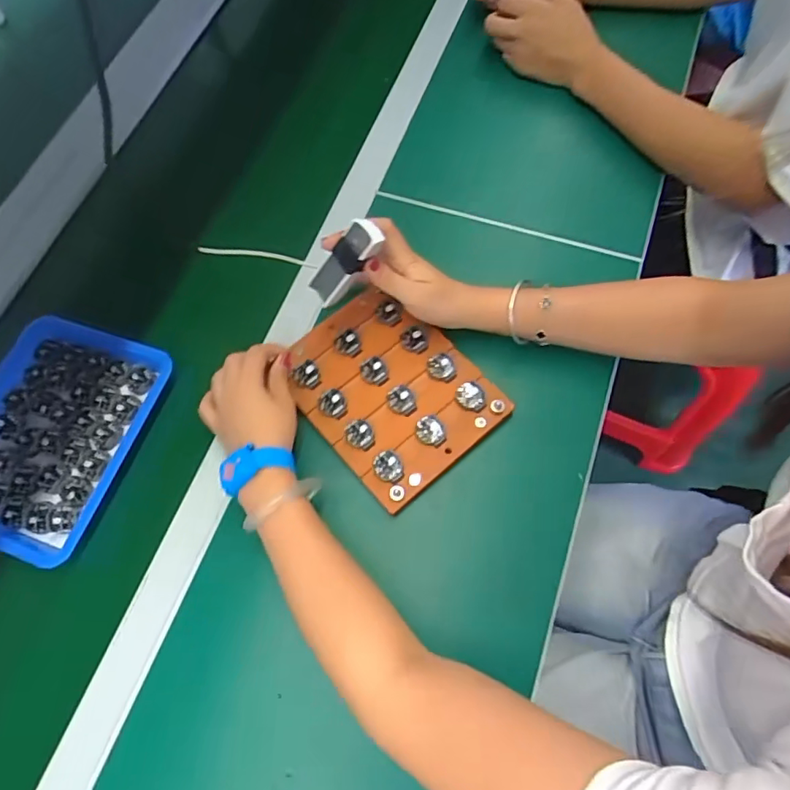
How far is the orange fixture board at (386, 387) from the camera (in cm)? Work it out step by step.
Opposite edges: (326, 317), (454, 464)
Real size ≈ 18.2 cm
Size in the image = √((454 − 326)² + (464 − 317)²) = 195 px
Focal length ≈ 550 px
Depth = focal length × real size / size in the image = 550 × 18.2 / 195 = 51.3 cm
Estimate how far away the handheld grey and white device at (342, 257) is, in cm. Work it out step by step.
Opposite edges: (376, 224), (318, 295)
Real size ≈ 7.6 cm
Size in the image = √((376 − 318)² + (295 − 224)²) = 92 px
Depth = focal length × real size / size in the image = 550 × 7.6 / 92 = 45.4 cm
